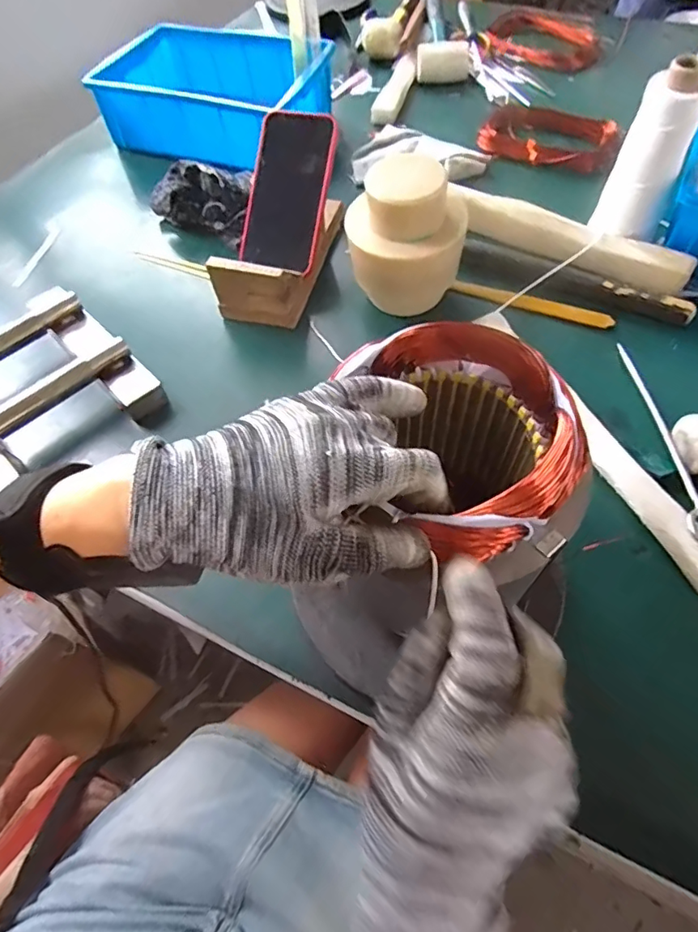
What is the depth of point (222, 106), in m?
0.686
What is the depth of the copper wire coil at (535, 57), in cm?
83.2
